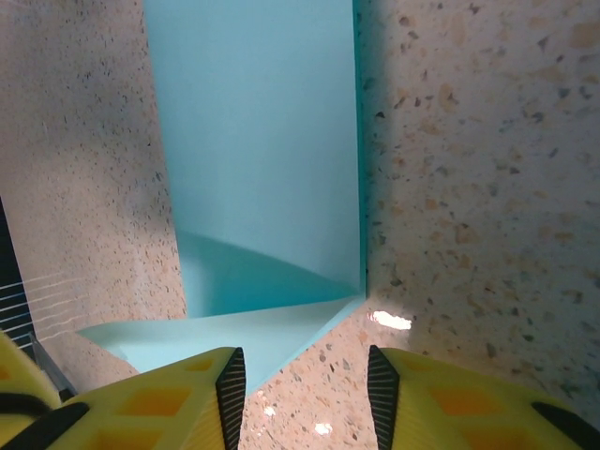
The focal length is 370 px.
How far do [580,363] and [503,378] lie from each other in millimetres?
16

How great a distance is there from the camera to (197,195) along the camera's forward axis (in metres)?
0.15

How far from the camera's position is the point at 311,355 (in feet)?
0.41

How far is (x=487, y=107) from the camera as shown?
72mm

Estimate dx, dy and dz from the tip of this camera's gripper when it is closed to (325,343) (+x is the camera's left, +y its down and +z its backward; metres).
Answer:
(-0.007, 0.003, -0.026)

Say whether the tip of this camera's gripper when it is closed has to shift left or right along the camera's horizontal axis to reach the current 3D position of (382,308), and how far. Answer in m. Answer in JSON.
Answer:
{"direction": "right", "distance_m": 0.021}

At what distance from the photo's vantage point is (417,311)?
0.09 m

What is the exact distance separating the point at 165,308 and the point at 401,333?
14.8 centimetres

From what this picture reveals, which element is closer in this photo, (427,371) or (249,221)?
(427,371)

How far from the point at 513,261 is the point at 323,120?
0.06 m

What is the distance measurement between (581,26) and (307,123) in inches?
2.46

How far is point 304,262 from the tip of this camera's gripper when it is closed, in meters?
0.03

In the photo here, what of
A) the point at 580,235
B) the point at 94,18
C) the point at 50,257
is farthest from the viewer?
the point at 50,257

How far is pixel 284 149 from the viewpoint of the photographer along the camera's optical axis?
112 mm

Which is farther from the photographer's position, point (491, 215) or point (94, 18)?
point (94, 18)

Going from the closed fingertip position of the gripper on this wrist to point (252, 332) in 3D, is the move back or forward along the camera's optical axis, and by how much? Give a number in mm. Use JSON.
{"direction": "forward", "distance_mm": 45}

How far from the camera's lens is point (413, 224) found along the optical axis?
8.9cm

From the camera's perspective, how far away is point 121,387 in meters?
0.07

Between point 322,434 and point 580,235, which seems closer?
point 580,235

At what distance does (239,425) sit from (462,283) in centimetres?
6.3

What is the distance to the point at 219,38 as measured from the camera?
4.78 inches

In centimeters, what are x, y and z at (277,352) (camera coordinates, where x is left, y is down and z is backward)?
(0.9, 4.5, -13.3)

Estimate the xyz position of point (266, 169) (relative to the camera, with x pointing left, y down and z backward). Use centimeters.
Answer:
(1.1, -1.9, -11.8)

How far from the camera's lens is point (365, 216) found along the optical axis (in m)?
0.10

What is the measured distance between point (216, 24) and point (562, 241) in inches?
4.61

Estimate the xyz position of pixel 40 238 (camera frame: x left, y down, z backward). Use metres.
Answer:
(0.292, 0.011, -0.408)

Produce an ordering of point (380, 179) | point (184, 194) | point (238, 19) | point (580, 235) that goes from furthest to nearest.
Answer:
point (184, 194) → point (238, 19) → point (380, 179) → point (580, 235)
